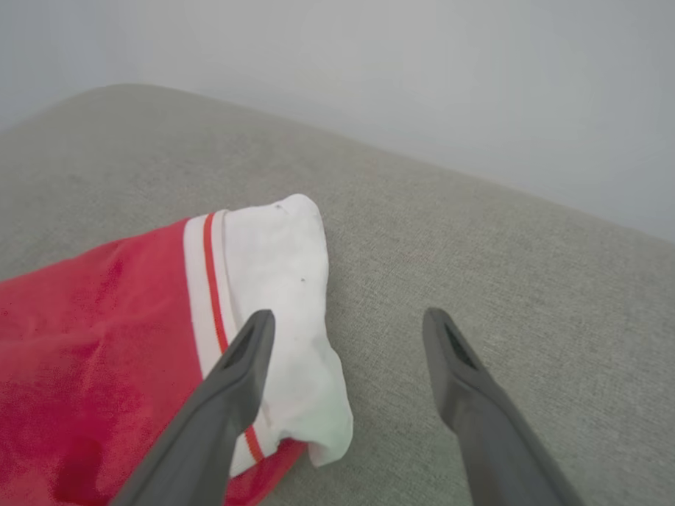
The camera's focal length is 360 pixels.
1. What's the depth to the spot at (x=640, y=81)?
Maybe 32.8 cm.
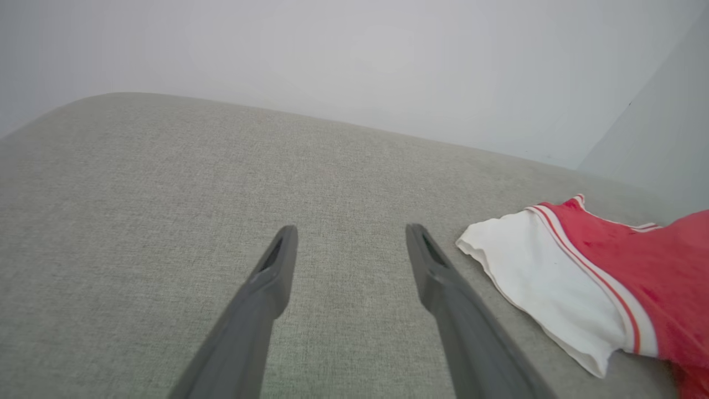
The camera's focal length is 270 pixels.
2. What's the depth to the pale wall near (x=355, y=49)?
Maybe 49.1 cm.
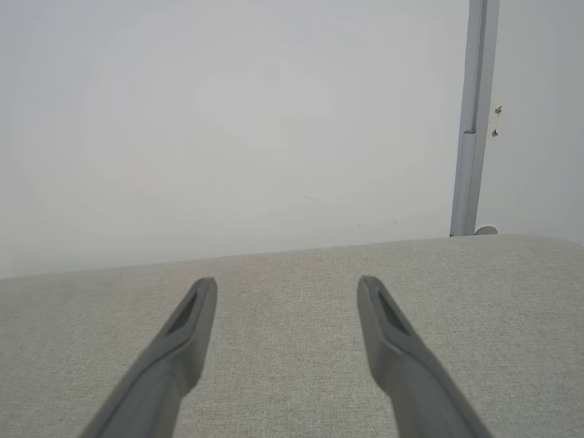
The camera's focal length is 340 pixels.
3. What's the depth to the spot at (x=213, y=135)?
Maybe 59.2 cm.
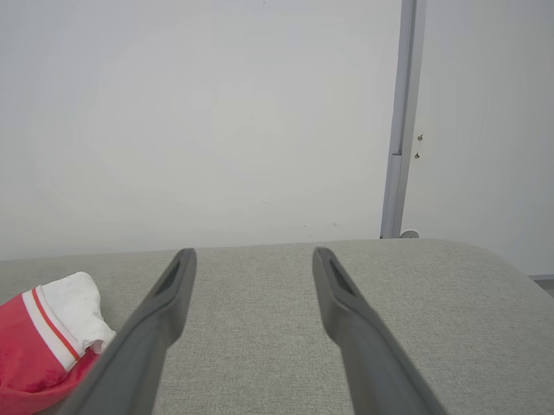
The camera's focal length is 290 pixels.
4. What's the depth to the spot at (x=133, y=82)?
Maybe 52.4 cm.
